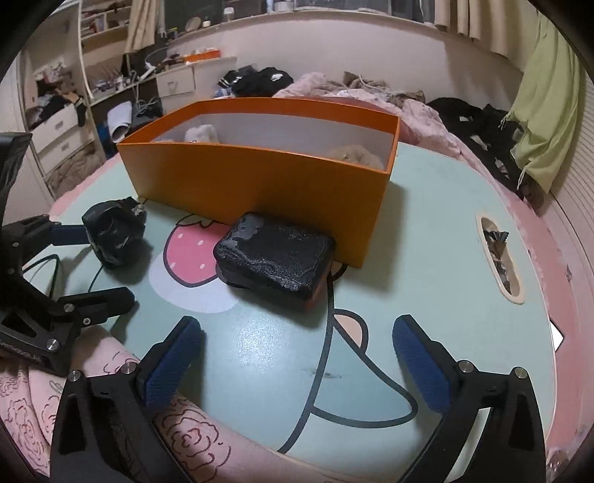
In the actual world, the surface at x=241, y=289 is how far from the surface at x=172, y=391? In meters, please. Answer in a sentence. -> The straight-line distance between the surface at x=241, y=289 and the surface at x=172, y=391 is 0.085 meters.
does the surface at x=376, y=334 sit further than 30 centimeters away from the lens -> nope
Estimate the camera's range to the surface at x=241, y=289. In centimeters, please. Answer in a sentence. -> From the viewpoint of this photo, the surface at x=241, y=289 is 14.9 centimeters away.
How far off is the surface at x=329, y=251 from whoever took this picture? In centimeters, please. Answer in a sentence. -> The depth of the surface at x=329, y=251 is 13.0 centimeters.
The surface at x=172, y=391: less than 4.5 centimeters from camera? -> nope
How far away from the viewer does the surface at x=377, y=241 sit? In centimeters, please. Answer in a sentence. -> In camera coordinates, the surface at x=377, y=241 has a depth of 17.0 centimeters.
